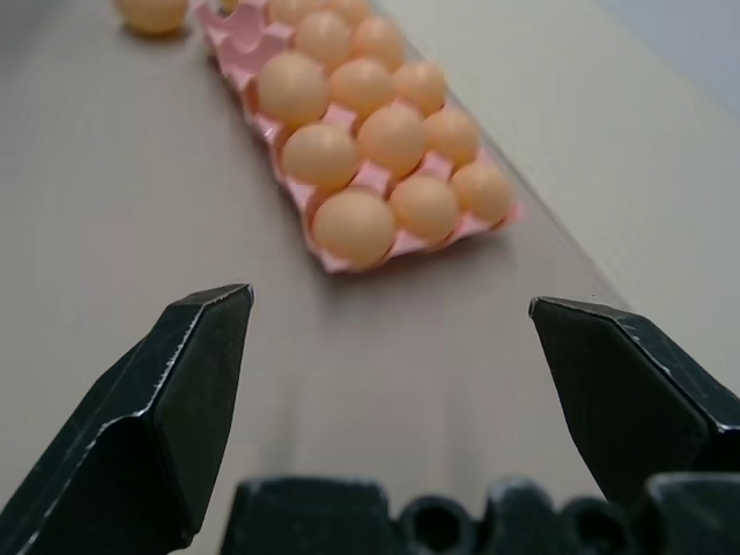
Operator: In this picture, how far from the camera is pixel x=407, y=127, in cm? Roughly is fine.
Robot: 26 cm
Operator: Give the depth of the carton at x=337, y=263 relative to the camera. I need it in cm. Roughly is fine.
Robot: 22 cm
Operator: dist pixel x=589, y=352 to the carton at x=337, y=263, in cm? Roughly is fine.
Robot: 15 cm
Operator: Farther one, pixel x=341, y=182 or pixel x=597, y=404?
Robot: Pixel x=341, y=182
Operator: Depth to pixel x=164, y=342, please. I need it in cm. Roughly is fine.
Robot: 7 cm
